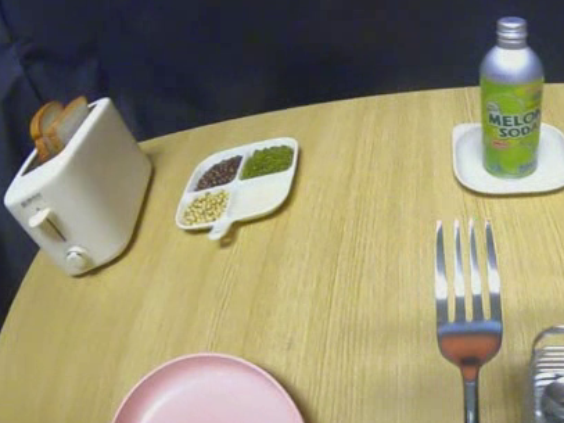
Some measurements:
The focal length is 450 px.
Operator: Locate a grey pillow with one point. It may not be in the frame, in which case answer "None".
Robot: None
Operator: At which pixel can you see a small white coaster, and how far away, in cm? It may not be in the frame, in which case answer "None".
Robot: column 546, row 169, 42.8 cm
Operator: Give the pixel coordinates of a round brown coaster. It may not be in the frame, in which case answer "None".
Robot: None
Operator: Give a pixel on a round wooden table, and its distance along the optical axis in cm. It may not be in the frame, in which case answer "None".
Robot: column 352, row 294, 40.2 cm
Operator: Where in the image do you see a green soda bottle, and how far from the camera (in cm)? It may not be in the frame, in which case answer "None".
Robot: column 510, row 100, 36.8 cm
